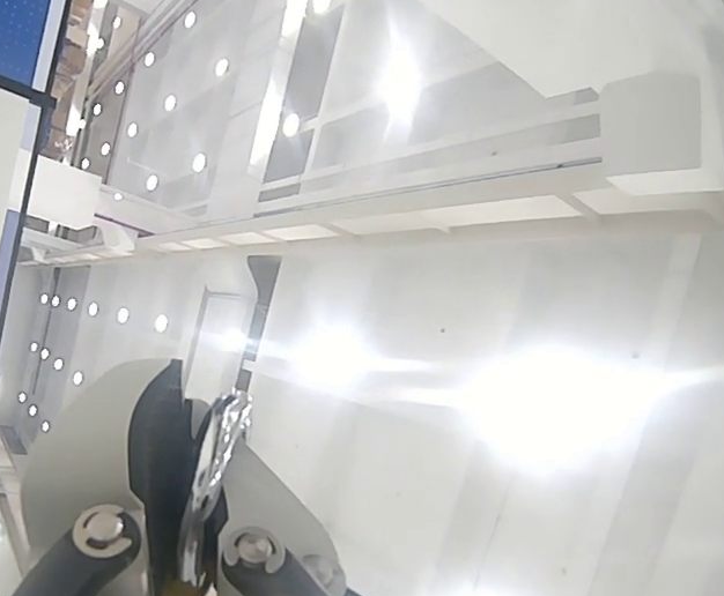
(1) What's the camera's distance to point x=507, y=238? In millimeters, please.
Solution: 4760 mm
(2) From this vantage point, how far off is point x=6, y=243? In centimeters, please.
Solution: 252.7 cm
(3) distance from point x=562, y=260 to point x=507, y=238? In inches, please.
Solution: 18.1 in
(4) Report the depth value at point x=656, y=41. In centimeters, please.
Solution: 367.4 cm
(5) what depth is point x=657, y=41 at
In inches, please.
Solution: 144.6 in
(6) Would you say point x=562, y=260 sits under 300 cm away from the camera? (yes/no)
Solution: no
